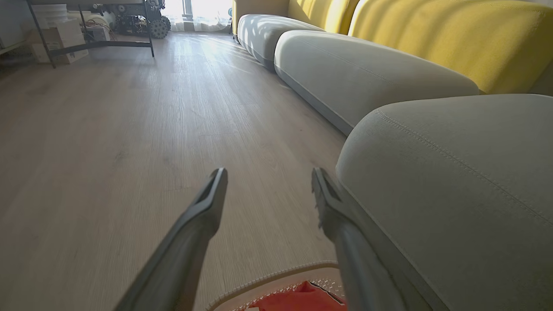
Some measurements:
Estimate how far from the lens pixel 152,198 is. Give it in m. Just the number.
0.645
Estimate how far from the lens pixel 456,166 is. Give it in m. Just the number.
0.360
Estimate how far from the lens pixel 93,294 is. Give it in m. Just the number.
0.425
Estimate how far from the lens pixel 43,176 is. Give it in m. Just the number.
0.668
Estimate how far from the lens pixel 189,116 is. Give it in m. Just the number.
1.066
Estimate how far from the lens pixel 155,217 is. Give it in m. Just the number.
0.593
